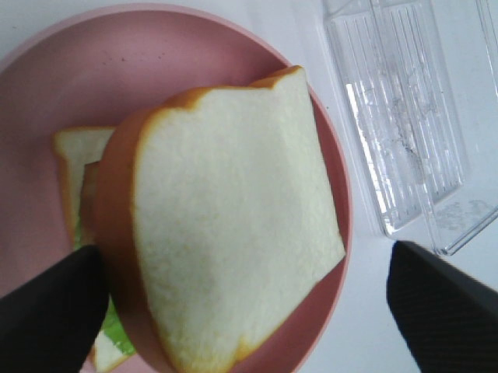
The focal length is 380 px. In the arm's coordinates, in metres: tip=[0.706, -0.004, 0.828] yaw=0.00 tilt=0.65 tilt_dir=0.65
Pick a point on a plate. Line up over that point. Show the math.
Plate: at (107, 62)
Where the gripper would land: (148, 229)
Offset right in the image ~ -0.024 m
Offset up in the image ~ 0.082 m
Image right, in the arm's axes = (cos(yaw), sin(yaw)) = (cos(0.00), sin(0.00)) = (1.000, 0.000)
Image up, in the arm's axes = (-sin(yaw), cos(yaw)) = (0.000, 1.000)
Move = offset right * image right + offset up * image up = -0.024 * (1.000, 0.000) + 0.082 * (0.000, 1.000) = (-0.024, 0.082) m
Goal = tip + move = (0.706, -0.004) + (-0.024, 0.082) = (0.682, 0.078) m
Length of the move = sqrt((-0.024)**2 + 0.082**2) = 0.085 m
Lined up already (within 0.02 m)? 0.085 >= 0.02, so no
